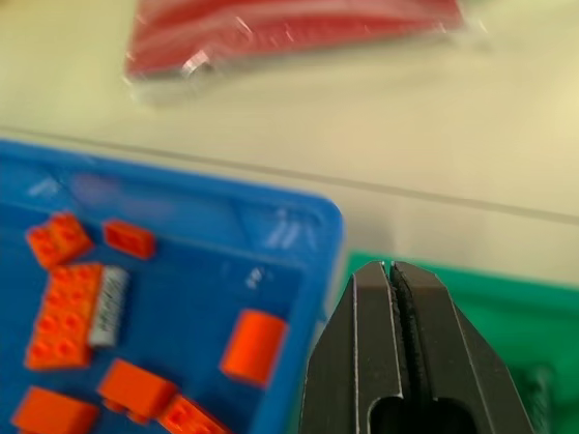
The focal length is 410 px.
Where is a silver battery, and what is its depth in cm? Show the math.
Location: (105, 330)
Endpoints: (101, 346), (118, 267)
Apparent span = sqrt((118 - 101)^2 + (346 - 267)^2) = 81 px
Actual span ≈ 5.0 cm
Depth = focal length * actual span / apparent span = 410 * 5.0 / 81 = 25.3 cm
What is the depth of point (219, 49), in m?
0.33
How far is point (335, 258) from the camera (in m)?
0.20
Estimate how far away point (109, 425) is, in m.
0.21
